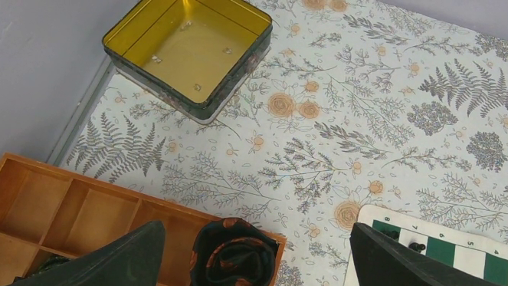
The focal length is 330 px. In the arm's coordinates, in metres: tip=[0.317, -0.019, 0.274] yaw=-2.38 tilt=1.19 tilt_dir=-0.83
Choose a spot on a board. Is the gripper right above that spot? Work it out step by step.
Board: at (502, 264)
Going straight down, the gripper lands at: (250, 267)
Gap right in the picture: about 0.324 m
Gap up in the picture: about 0.008 m
Picture right, in the arm's axes = (cos(yaw), sin(yaw)) = (cos(-2.38), sin(-2.38)) = (-0.724, -0.690)
Picture up, in the arm's axes = (-sin(yaw), cos(yaw)) = (0.690, -0.724)
Move = gap right * picture right + gap up * picture up = 0.324 * (-0.724, -0.690) + 0.008 * (0.690, -0.724) = (-0.229, -0.229) m
Goal = tip + move = (0.317, -0.019) + (-0.229, -0.229) = (0.088, -0.248) m
Length of the move = sqrt((-0.229)^2 + (-0.229)^2) = 0.324 m
Lined up (within 0.02 m)? 0.324 >= 0.02, so no
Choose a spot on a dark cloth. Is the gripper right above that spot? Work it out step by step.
Dark cloth: at (234, 251)
Going straight down, the gripper lands at: (250, 267)
Gap right in the picture: about -0.017 m
Gap up in the picture: about 0.017 m
Picture right, in the arm's axes = (cos(yaw), sin(yaw)) = (cos(-2.38), sin(-2.38)) = (-0.724, -0.690)
Picture up, in the arm's axes = (-sin(yaw), cos(yaw)) = (0.690, -0.724)
Move = gap right * picture right + gap up * picture up = -0.017 * (-0.724, -0.690) + 0.017 * (0.690, -0.724) = (0.024, -0.001) m
Goal = tip + move = (0.317, -0.019) + (0.024, -0.001) = (0.341, -0.020) m
Length of the move = sqrt(0.024^2 + (-0.001)^2) = 0.024 m
Lined up (within 0.02 m)? 0.024 >= 0.02, so no
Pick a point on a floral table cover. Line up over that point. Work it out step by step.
Floral table cover: at (396, 111)
Going straight down, the gripper lands at: (250, 267)
Gap right in the picture: about 0.210 m
Gap up in the picture: about 0.225 m
Picture right, in the arm's axes = (cos(yaw), sin(yaw)) = (cos(-2.38), sin(-2.38)) = (-0.724, -0.690)
Picture up, in the arm's axes = (-sin(yaw), cos(yaw)) = (0.690, -0.724)
Move = gap right * picture right + gap up * picture up = 0.210 * (-0.724, -0.690) + 0.225 * (0.690, -0.724) = (0.003, -0.308) m
Goal = tip + move = (0.317, -0.019) + (0.003, -0.308) = (0.320, -0.327) m
Length of the move = sqrt(0.003^2 + (-0.308)^2) = 0.308 m
Lined up before the move (within 0.02 m)? 0.308 >= 0.02, so no
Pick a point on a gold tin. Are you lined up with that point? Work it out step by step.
Gold tin: at (186, 46)
Going straight down, the gripper lands at: (250, 267)
Gap right in the picture: about -0.099 m
Gap up in the picture: about 0.325 m
Picture right, in the arm's axes = (cos(yaw), sin(yaw)) = (cos(-2.38), sin(-2.38)) = (-0.724, -0.690)
Picture up, in the arm's axes = (-sin(yaw), cos(yaw)) = (0.690, -0.724)
Move = gap right * picture right + gap up * picture up = -0.099 * (-0.724, -0.690) + 0.325 * (0.690, -0.724) = (0.296, -0.167) m
Goal = tip + move = (0.317, -0.019) + (0.296, -0.167) = (0.613, -0.186) m
Length of the move = sqrt(0.296^2 + (-0.167)^2) = 0.340 m
Lined up (within 0.02 m)? 0.340 >= 0.02, so no
